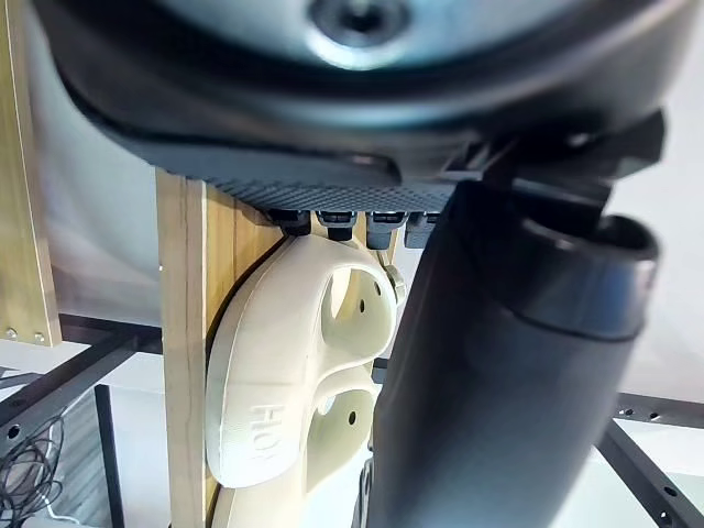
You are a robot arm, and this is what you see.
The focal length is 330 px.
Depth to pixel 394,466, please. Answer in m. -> 0.066 m.
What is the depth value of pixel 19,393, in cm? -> 26.8 cm.
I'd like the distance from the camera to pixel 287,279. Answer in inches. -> 4.6 in.
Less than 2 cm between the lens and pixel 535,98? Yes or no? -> No.
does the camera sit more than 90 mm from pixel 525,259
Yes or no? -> No.
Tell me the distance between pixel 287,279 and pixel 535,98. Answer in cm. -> 9.4 cm.
